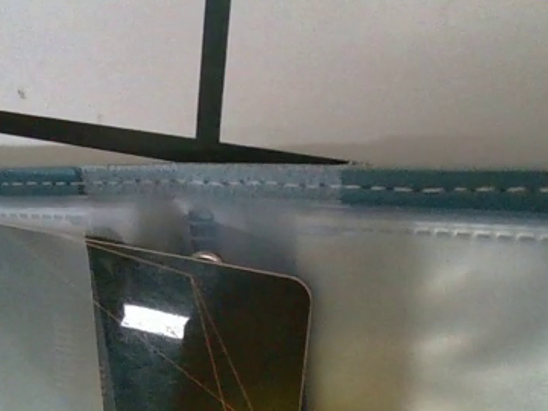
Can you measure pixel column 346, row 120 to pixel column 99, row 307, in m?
The estimated distance from pixel column 99, row 307 to pixel column 346, row 120 is 0.046 metres.
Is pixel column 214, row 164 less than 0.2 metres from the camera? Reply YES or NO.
YES
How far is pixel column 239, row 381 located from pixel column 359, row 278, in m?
The vector from pixel column 239, row 381 to pixel column 359, row 278 has a length of 0.023 metres.
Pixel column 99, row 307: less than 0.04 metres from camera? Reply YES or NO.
NO
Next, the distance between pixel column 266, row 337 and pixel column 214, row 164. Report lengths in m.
Taking depth into account, pixel column 266, row 337 and pixel column 214, row 164 are 0.026 metres apart.
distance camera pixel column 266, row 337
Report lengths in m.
Along the camera's viewing axis, pixel column 266, row 337 is 0.082 metres out.
